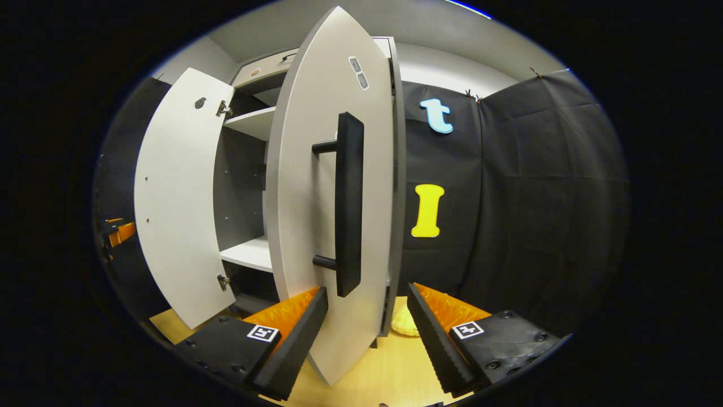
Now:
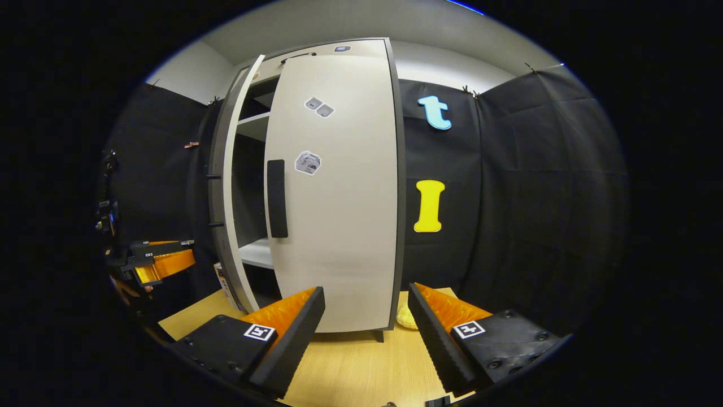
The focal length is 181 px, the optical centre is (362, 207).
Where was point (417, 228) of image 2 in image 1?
[414, 233]
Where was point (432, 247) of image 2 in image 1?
[429, 253]
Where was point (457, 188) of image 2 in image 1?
[456, 193]
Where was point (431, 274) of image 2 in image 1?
[428, 279]
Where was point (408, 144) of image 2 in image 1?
[409, 147]
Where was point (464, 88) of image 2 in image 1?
[467, 92]
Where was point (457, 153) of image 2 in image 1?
[457, 157]
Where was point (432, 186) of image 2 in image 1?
[432, 190]
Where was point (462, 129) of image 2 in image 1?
[464, 133]
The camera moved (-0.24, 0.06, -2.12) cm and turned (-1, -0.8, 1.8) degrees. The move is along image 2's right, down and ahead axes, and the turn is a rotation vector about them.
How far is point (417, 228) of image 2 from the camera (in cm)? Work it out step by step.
In image 1: (414, 233)
Lens distortion: small
Without the rotation = (414, 233) rotated by (1, 0.8, -1.8) degrees = (417, 228)
Parallax in x = 417 - 417 = 0 px, too small to triangulate
Depth: about 97.3 cm
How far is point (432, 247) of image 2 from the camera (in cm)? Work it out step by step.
In image 1: (429, 253)
Lens distortion: too large to triangulate
Depth: about 99.0 cm
